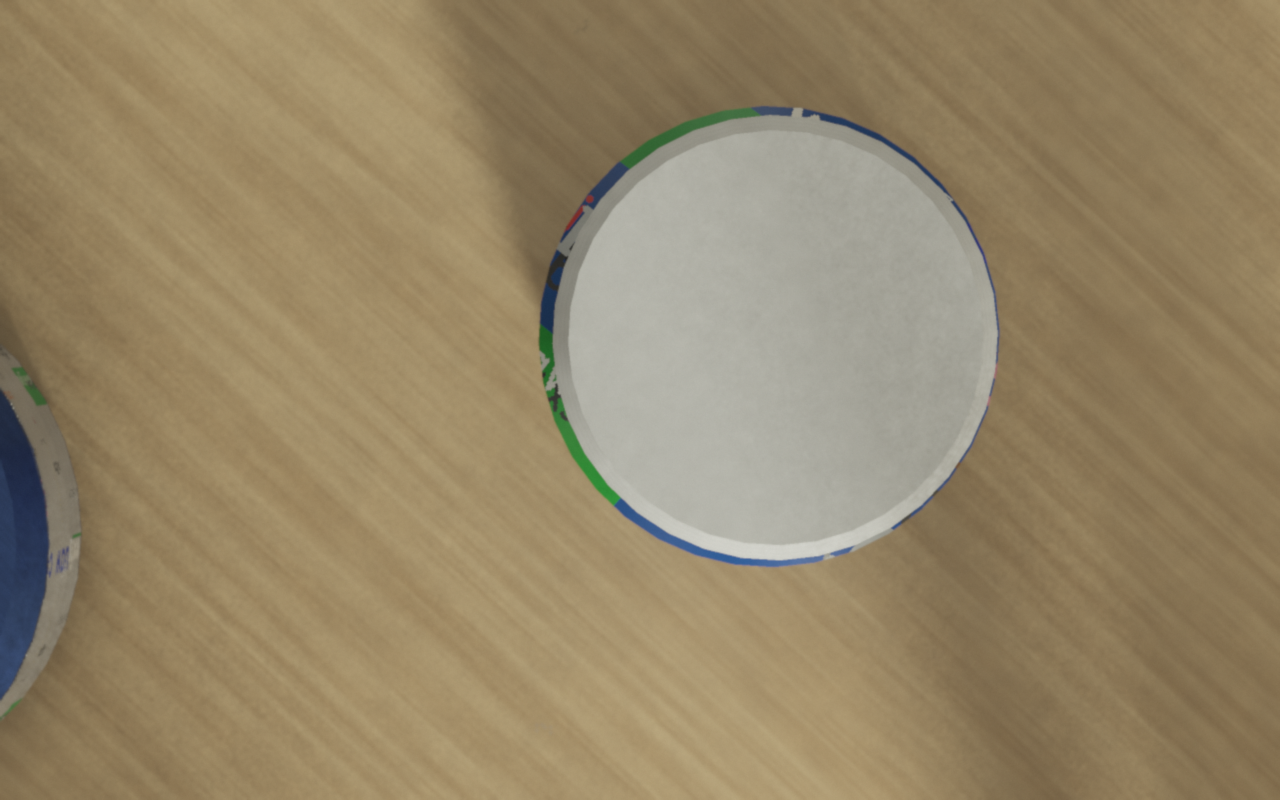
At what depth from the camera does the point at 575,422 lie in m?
0.37

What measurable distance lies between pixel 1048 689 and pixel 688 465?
134 mm

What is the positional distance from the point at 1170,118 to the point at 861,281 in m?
0.13

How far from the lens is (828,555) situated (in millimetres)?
392

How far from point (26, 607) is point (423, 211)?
90 millimetres

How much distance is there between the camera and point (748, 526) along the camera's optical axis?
37.2 cm

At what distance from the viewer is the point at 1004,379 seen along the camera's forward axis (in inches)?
19.05

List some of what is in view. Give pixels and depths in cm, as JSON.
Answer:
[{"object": "jar", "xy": [769, 336], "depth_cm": 37.2}]

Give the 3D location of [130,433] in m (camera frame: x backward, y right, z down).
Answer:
(-0.484, -0.083, 0.005)

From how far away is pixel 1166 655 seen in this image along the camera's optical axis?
0.48 m

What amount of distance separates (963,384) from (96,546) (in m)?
0.17

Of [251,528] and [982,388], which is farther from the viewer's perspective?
[251,528]

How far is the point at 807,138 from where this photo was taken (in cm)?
37.1

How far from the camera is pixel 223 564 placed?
1.591 feet

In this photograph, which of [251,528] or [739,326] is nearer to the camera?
[739,326]

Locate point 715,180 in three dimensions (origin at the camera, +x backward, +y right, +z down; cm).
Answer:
(-37.1, 0.9, -2.7)

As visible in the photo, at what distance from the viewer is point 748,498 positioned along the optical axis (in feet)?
1.22
